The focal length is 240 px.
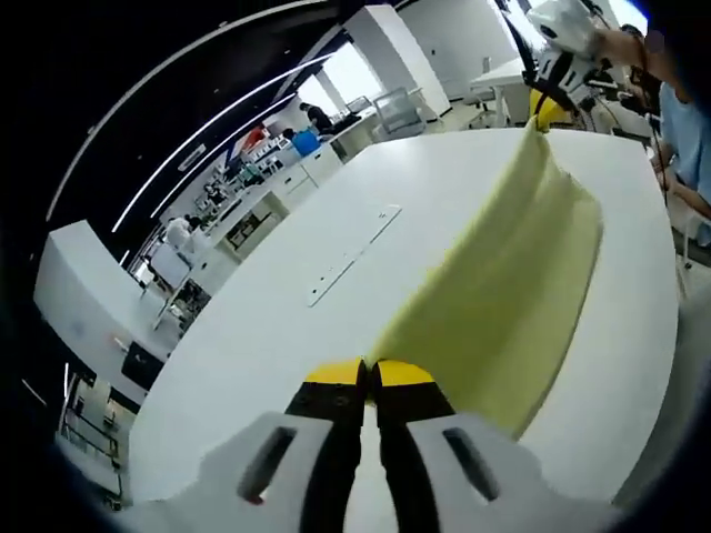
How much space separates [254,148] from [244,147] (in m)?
0.486

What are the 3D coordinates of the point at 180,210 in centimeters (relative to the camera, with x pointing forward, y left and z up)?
(474.8, 499.7, 138.6)

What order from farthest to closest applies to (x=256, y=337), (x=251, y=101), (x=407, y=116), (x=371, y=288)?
(x=251, y=101) → (x=407, y=116) → (x=256, y=337) → (x=371, y=288)

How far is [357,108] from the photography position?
3.981 m

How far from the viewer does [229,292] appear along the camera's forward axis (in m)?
0.756

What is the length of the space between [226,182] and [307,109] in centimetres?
268.7

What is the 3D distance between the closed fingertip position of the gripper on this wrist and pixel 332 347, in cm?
24.7

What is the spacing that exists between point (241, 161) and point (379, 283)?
600.3cm

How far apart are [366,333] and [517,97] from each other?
9.660 feet

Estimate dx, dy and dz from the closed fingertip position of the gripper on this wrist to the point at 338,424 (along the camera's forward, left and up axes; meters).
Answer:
(-0.064, 0.006, -0.001)

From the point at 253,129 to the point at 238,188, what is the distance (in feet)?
6.242

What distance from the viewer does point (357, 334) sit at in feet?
1.126

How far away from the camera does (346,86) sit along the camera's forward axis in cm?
464.1

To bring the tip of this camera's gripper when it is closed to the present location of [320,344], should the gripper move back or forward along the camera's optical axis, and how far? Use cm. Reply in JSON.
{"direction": "forward", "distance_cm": 24.3}

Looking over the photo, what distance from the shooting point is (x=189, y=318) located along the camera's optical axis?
1.998 m

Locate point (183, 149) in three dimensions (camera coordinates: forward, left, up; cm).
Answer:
(383.5, 434.3, 268.2)

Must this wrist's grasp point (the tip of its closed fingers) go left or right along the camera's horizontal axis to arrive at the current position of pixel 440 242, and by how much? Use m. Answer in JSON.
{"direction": "right", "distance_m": 0.129}

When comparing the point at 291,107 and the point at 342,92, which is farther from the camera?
the point at 291,107

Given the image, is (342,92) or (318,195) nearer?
(318,195)

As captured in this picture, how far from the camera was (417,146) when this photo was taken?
0.782 m

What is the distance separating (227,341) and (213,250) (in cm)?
169.1

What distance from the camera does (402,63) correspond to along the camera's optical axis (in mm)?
3059

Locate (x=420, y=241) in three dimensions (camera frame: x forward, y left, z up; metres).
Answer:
(0.413, -0.098, 0.037)

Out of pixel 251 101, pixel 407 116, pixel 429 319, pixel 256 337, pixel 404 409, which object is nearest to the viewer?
pixel 404 409

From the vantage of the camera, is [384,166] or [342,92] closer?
[384,166]

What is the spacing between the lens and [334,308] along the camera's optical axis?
410mm

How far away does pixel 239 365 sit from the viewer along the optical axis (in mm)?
435
